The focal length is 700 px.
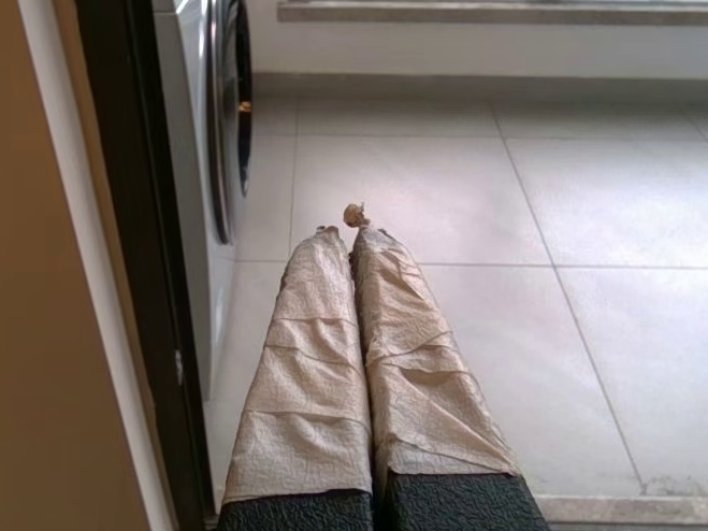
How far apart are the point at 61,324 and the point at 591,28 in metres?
2.146

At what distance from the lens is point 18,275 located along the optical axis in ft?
1.737

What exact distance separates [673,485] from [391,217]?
904mm

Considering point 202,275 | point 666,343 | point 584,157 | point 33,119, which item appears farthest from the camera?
point 584,157

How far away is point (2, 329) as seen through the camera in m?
0.565

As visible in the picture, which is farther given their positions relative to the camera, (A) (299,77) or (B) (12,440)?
(A) (299,77)

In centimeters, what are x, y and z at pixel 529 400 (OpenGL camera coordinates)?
(32.7, -25.7, -135.0)

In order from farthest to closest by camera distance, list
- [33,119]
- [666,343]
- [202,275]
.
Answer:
[666,343], [202,275], [33,119]

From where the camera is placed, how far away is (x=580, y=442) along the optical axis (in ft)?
4.172

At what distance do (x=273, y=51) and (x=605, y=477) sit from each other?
5.601ft

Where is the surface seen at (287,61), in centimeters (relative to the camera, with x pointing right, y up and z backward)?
(-22.9, 68.2, -236.2)

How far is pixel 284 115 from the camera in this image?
89.30 inches

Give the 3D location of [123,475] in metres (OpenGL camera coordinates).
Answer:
(-0.239, -0.218, -0.696)

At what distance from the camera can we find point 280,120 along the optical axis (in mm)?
2243

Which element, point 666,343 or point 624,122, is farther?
point 624,122

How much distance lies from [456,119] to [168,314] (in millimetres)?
1746

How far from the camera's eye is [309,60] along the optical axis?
93.04 inches

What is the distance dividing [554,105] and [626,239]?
29.30 inches

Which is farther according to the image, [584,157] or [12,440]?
[584,157]

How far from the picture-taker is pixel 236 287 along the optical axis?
1585 mm

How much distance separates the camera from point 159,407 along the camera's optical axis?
0.767 metres

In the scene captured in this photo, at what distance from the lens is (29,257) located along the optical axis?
1.697 feet

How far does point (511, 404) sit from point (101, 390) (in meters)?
0.902
